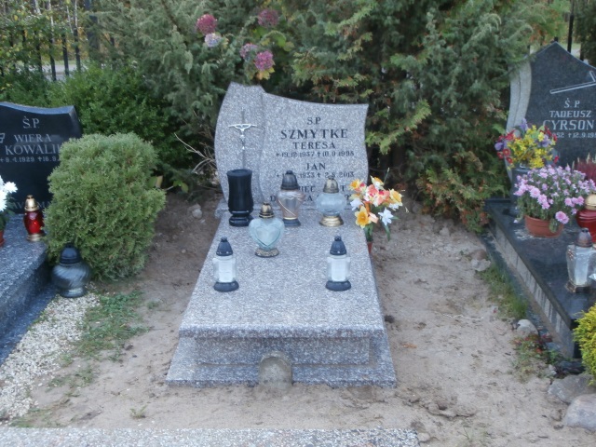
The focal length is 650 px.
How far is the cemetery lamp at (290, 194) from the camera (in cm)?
352.9
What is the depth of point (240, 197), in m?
3.425
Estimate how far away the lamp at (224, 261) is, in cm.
278.9
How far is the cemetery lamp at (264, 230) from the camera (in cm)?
312.8
